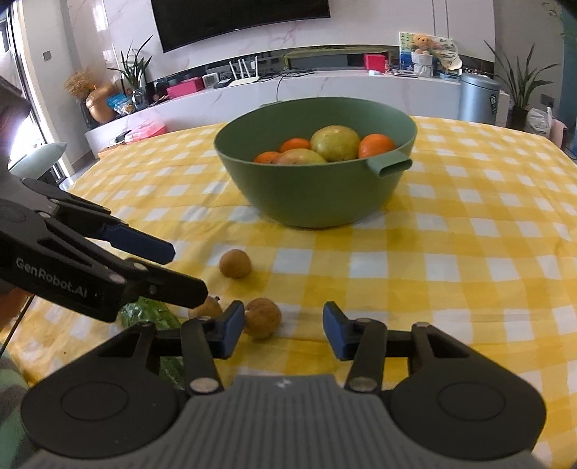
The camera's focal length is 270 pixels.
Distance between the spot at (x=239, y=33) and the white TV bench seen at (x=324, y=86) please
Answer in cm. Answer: Around 74.7 cm.
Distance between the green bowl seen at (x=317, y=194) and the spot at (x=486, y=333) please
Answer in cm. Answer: Around 16.3 cm.
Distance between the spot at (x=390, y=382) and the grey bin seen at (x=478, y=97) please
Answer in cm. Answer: Around 159.8 cm.
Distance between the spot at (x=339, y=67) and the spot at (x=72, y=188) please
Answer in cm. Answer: Around 176.6 cm.
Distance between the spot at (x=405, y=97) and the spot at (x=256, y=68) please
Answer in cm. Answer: Around 100.8 cm.
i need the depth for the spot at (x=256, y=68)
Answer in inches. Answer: 62.4 in.
